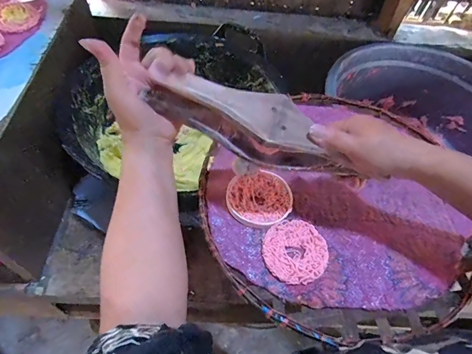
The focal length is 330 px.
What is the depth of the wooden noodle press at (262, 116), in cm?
34.0
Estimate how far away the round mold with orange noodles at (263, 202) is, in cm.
43.6
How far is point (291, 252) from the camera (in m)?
0.395
